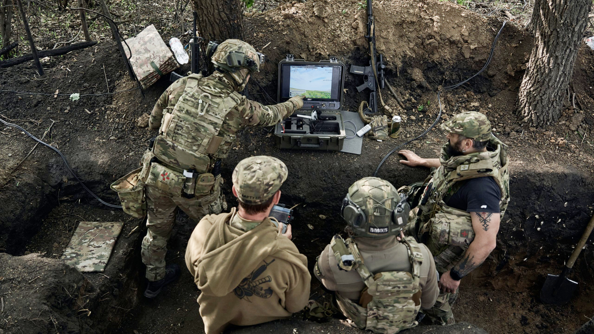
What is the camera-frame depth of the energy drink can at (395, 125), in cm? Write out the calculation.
Edge pixels: (397, 115), (393, 138)
Real span parallel to the image plane ≈ 30.3 cm
Span in pixels = √((397 − 393)² + (138 − 115)²) = 23 px
Focal length ≈ 380 px
Distance from the camera = focal length × real span / span in pixels = 380 × 30.3 / 23 = 500.6 cm
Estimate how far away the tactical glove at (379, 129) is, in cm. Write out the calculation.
Edge pixels: (378, 115), (378, 139)
Real span parallel to the image plane ≈ 32.6 cm
Span in pixels = 139 − 115 = 24 px
Distance from the camera = focal length × real span / span in pixels = 380 × 32.6 / 24 = 516.2 cm
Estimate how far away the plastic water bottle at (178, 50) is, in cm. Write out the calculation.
Edge pixels: (172, 37), (185, 63)
Real span parallel to the image plane ≈ 35.8 cm
Span in pixels = √((185 − 172)² + (63 − 37)²) = 29 px
Distance from the camera = focal length × real span / span in pixels = 380 × 35.8 / 29 = 469.1 cm
